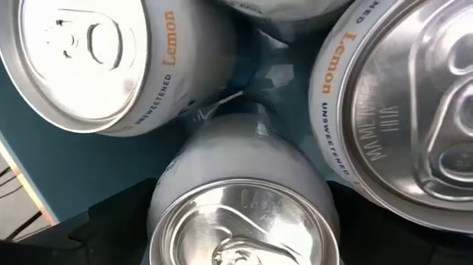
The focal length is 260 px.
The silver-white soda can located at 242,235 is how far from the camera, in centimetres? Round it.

Approx. 7 cm.

